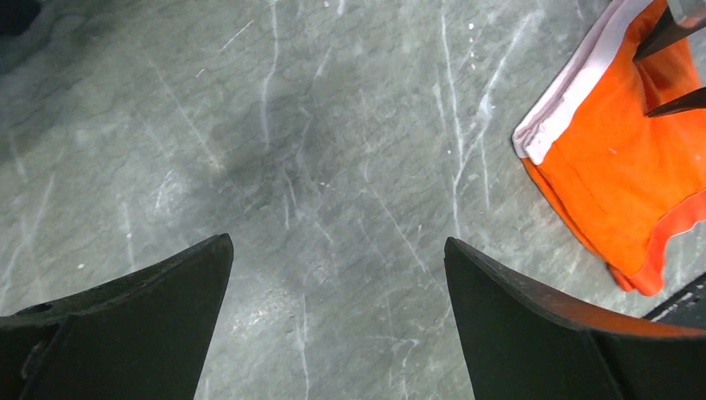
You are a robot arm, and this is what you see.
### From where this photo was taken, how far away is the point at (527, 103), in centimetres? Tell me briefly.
Approximately 30.2 cm.

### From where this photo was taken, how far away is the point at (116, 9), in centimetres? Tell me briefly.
Approximately 21.6 cm.

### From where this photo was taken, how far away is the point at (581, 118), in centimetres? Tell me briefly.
Approximately 29.9 cm.

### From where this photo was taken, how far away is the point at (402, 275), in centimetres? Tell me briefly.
Approximately 28.8 cm.

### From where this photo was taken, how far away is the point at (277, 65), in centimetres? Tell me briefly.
Approximately 24.5 cm.

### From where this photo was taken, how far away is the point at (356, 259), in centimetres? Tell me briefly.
Approximately 27.6 cm.

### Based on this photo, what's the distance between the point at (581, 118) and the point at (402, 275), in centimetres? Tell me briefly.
Roughly 19.2 cm in a straight line.

